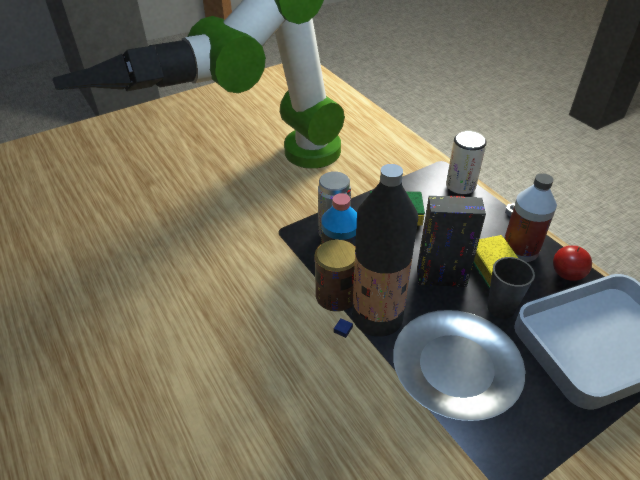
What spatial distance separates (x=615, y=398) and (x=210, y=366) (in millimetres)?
621

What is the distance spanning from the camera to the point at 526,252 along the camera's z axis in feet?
3.345

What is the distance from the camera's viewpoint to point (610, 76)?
7.845 feet

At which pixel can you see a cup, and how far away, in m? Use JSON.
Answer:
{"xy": [506, 293], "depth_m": 0.888}

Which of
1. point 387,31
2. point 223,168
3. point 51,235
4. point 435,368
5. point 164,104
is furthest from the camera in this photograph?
point 387,31

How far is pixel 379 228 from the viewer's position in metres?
0.755

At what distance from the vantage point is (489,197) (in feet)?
3.862

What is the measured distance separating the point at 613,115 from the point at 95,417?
257.4 cm

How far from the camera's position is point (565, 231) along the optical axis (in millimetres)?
2057

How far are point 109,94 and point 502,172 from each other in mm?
1793

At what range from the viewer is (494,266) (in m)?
0.900

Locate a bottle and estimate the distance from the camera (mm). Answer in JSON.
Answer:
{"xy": [383, 255], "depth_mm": 783}

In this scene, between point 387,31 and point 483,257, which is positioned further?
point 387,31

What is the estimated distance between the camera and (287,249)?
1.069m

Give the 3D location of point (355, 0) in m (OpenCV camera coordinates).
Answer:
(0.244, -1.645, 3.758)

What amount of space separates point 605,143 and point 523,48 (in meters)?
0.991

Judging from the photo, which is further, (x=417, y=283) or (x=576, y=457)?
(x=417, y=283)

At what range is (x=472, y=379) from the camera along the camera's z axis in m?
0.850

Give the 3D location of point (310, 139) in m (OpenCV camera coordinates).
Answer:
(-0.021, -0.220, 1.196)
